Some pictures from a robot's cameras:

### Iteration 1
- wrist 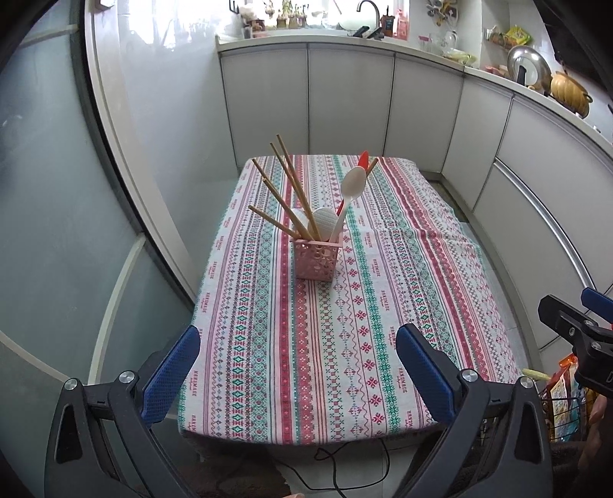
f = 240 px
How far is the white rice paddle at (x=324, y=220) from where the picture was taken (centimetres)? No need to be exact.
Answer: 35 centimetres.
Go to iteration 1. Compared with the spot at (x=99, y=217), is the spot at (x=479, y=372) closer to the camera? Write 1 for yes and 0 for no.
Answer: 0

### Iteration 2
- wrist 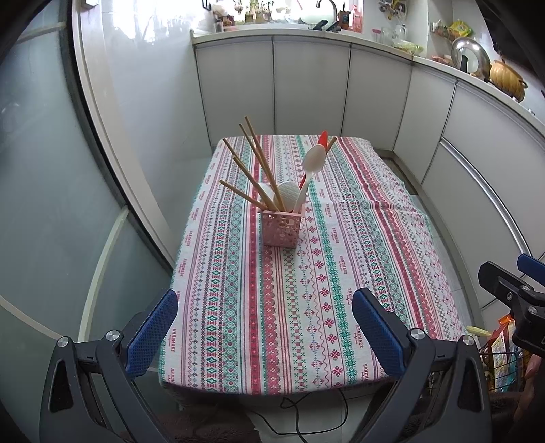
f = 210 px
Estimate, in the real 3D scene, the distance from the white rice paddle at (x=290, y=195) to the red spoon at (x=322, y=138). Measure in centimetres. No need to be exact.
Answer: 11 centimetres.
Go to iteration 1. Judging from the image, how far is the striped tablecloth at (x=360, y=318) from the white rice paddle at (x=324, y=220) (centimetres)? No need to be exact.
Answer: 17 centimetres.
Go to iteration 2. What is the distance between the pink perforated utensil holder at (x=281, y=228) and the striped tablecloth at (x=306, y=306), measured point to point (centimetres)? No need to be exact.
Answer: 14 centimetres.
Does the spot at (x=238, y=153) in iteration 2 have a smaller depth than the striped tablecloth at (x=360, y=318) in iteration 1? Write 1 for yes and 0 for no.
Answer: 0
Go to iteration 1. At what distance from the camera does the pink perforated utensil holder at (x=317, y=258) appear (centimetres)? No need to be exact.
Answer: 37 centimetres.
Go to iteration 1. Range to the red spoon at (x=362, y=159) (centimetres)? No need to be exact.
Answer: 32 centimetres.
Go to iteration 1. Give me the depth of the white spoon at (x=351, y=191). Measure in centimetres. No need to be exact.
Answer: 33 centimetres.
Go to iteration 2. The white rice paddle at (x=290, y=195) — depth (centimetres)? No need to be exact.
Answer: 35 centimetres.
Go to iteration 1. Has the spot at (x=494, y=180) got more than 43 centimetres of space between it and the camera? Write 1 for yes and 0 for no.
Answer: 1
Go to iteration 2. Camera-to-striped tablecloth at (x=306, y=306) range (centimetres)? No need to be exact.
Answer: 34 centimetres.
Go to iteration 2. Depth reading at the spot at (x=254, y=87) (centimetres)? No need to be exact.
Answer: 93 centimetres.
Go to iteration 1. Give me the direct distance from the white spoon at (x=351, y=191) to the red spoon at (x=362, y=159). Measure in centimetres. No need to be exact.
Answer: 6 centimetres.
